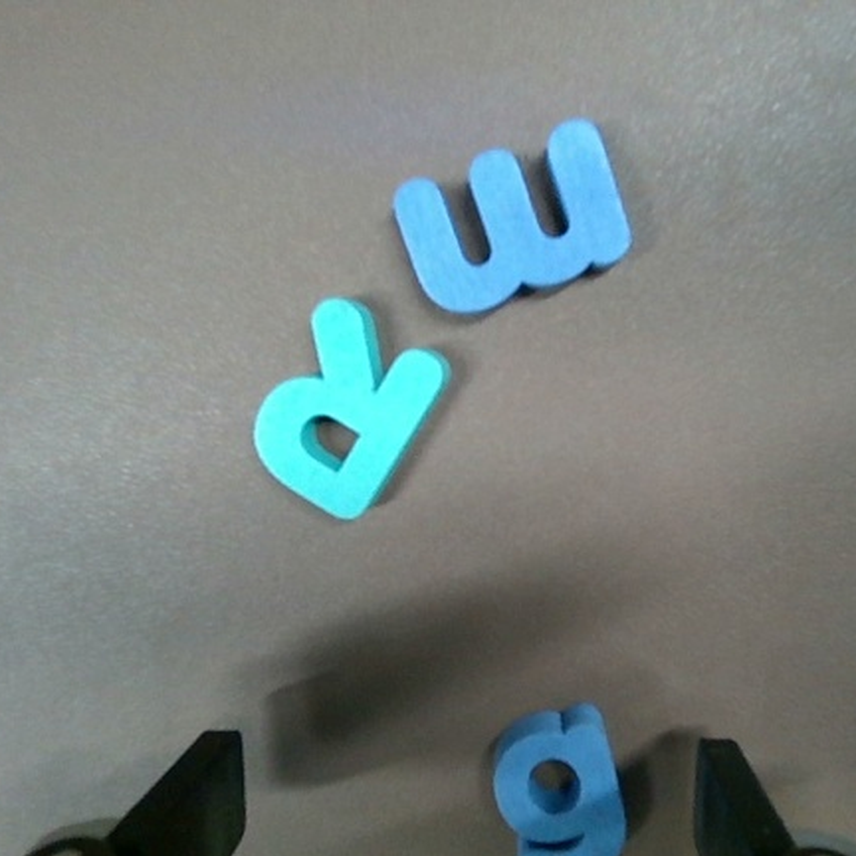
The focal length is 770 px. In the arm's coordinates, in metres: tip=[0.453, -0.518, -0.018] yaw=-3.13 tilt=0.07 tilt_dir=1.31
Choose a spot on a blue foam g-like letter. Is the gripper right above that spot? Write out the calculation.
Blue foam g-like letter: at (573, 827)
Spot straight below the gripper: (471, 774)
Error right in the picture ~ 0.021 m
Error up in the picture ~ -0.002 m
Picture right, in the arm's axes = (cos(yaw), sin(yaw)) = (cos(-3.13), sin(-3.13)) = (-1.000, -0.012)
Picture up, in the arm's axes = (-sin(yaw), cos(yaw)) = (0.012, -1.000)
Move = error right * picture right + error up * picture up = 0.021 * (-1.000, -0.012) + (-0.002) * (0.012, -1.000) = (-0.021, 0.002) m
New position = tip + move = (0.453, -0.518) + (-0.021, 0.002) = (0.432, -0.516) m
Distance to move = sqrt((-0.021)**2 + 0.002**2) = 0.021 m
Lined up (within 0.02 m)? 0.021 >= 0.02, so no
